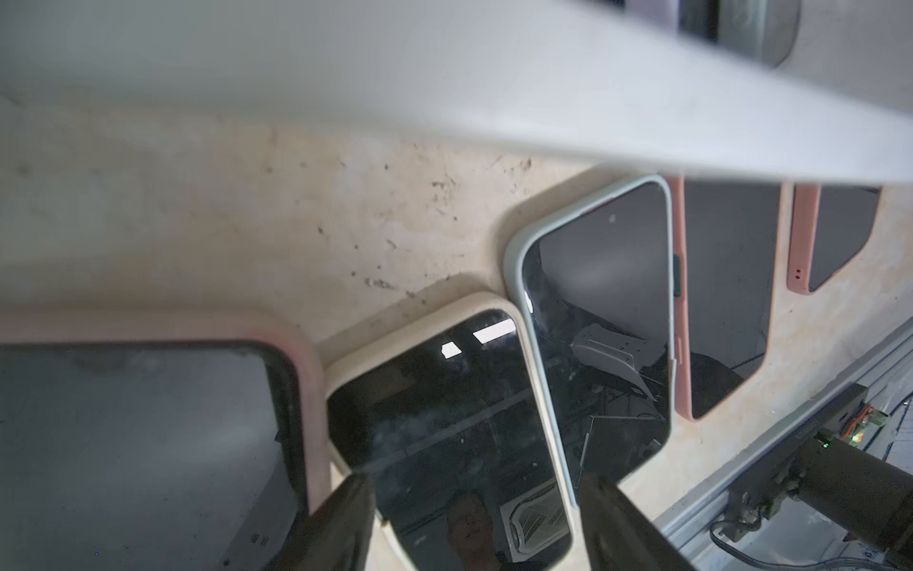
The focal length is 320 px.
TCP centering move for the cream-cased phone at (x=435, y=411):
0.01m left / 0.01m up
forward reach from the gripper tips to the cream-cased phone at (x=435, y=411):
0.02m
